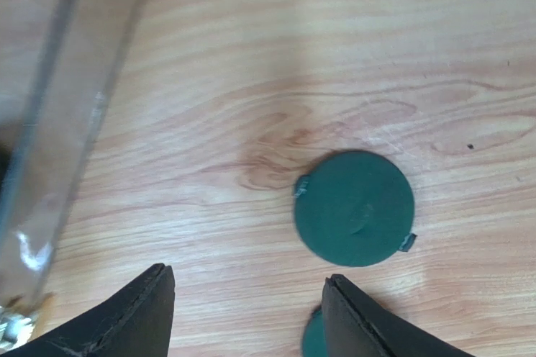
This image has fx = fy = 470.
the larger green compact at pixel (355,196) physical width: 5.4 cm
